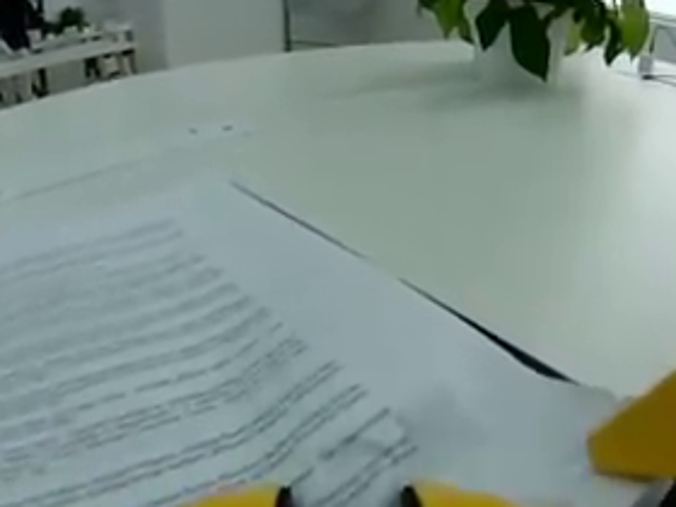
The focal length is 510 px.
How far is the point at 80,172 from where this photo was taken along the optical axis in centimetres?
39.0

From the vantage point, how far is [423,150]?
39.8 cm

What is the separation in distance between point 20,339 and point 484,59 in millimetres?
689

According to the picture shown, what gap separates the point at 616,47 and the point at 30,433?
2.740ft

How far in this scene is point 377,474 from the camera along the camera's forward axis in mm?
125

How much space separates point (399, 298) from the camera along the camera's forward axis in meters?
0.201

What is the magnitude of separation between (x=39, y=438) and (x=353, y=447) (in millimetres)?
99

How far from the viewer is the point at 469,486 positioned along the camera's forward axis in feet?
0.386

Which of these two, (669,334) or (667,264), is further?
(667,264)

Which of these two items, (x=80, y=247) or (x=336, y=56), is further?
(x=336, y=56)

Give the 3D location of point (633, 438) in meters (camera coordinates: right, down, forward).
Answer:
(0.068, 0.043, 0.098)

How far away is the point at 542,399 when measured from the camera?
0.143 m

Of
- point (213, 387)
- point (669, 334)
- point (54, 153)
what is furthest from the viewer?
point (54, 153)

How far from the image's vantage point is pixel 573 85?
72.4 centimetres

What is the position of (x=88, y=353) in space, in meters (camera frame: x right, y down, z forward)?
(-0.093, 0.037, 0.171)

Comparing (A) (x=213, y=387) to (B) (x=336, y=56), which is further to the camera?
(B) (x=336, y=56)

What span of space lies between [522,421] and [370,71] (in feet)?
2.401

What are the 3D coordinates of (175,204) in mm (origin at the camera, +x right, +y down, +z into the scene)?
(-98, -30, 294)

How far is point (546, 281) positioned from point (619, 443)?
13.1 cm

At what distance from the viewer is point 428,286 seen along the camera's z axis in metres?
0.224

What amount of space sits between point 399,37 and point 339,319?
9.798 feet

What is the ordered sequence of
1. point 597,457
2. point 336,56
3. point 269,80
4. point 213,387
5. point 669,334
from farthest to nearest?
1. point 336,56
2. point 269,80
3. point 669,334
4. point 213,387
5. point 597,457

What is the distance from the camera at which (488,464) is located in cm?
12.4
